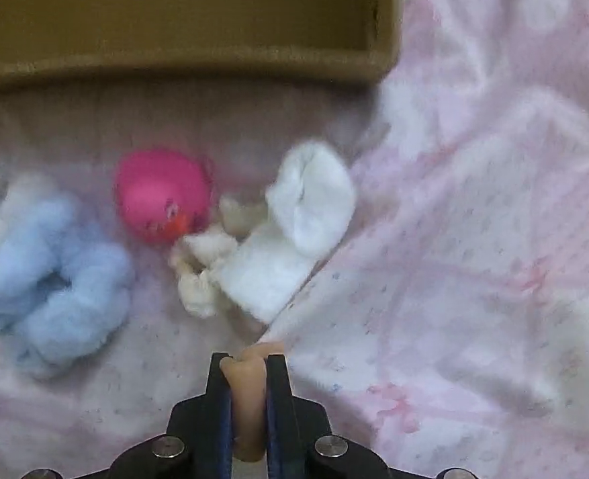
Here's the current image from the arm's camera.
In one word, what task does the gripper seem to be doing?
Tidying
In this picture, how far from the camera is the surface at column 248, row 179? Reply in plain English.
9.0 inches or so.
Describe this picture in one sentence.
A black gripper holds a peach-coloured item above a white and pink patterned cloth, where a round pink toy, a fluffy blue item and some white and cream cloth items lie near a brown container.
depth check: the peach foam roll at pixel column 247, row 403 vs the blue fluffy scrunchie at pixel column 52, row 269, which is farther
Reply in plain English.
The blue fluffy scrunchie is the more distant one.
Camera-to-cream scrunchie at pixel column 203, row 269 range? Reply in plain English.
8.2 inches, roughly.
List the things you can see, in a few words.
Pink toy, fluffy blue item, white and cream cloth items, peach item, brown container, patterned fabric
